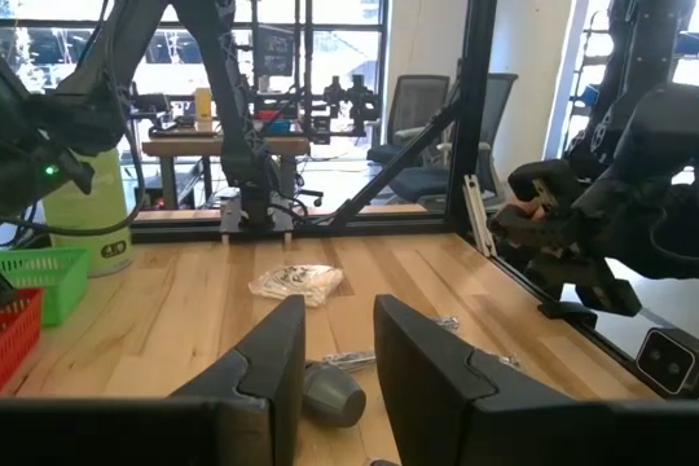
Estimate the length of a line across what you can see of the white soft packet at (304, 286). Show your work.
Actual span: about 11.8 cm
Edge pixels: (249, 286), (337, 286)
Span in pixels = 337 - 249 = 88 px
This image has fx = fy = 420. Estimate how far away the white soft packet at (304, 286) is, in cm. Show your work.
Depth = focal length * actual span / span in pixels = 420 * 11.8 / 88 = 56.3 cm
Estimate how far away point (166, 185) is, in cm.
209.2
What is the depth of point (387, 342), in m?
0.091
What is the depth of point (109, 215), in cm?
57.1
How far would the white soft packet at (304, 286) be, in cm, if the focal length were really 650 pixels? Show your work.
Depth = focal length * actual span / span in pixels = 650 * 11.8 / 88 = 87.2 cm
